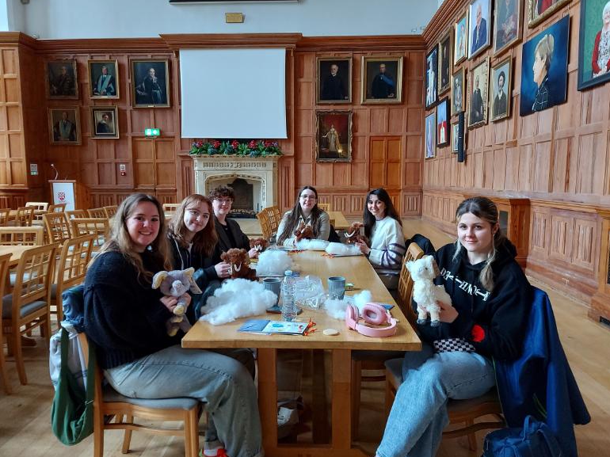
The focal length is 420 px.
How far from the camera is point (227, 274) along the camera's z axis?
7.36 feet

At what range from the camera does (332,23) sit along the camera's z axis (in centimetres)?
1033

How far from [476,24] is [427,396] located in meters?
7.15

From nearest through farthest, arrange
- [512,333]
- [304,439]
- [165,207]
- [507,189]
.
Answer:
1. [512,333]
2. [304,439]
3. [507,189]
4. [165,207]

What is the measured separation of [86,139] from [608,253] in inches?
442

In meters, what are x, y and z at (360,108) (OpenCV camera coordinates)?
(1.39, -2.99, 10.49)

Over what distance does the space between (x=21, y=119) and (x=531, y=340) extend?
39.1 ft

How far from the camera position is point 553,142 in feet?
16.4

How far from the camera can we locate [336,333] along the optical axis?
1.57 metres

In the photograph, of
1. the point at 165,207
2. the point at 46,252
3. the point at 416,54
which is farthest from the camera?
the point at 416,54

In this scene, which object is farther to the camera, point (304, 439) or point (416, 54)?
point (416, 54)

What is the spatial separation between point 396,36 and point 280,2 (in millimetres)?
2963

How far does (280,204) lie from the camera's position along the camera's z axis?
10.8 m

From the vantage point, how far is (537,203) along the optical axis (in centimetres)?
526

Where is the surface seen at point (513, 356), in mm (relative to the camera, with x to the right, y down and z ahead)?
(777, 478, 1560)

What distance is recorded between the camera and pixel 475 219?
179 cm

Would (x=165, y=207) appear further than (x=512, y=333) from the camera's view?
Yes

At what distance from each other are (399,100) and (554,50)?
5.66 metres

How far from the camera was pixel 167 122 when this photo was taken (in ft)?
35.2

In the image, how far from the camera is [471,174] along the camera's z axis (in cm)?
744

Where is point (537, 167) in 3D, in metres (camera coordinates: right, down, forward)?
(2.97, -0.78, 5.36)

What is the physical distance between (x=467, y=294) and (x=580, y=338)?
2341 millimetres

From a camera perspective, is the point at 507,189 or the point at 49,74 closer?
the point at 507,189
